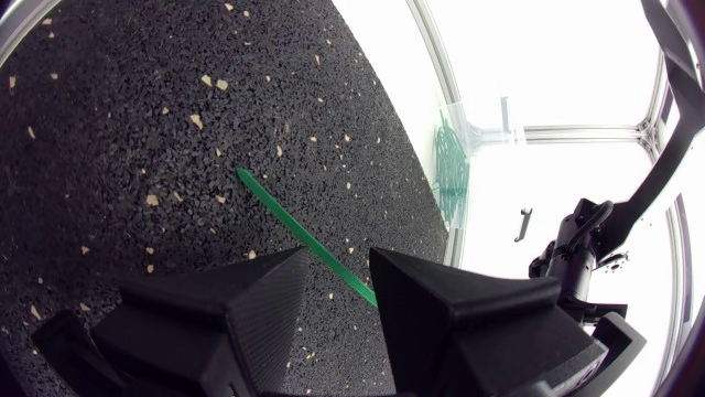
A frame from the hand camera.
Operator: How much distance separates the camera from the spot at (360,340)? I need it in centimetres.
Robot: Close to 20.1cm.
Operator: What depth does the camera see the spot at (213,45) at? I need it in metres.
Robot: The camera is 0.096m from the spot at (213,45).
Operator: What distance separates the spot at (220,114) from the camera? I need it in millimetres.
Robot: I'd say 104mm.
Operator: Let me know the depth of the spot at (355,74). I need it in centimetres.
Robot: Somewhere near 20.3cm.
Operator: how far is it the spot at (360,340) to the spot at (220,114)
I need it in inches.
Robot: 8.5in or so.
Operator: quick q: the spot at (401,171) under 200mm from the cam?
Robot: no
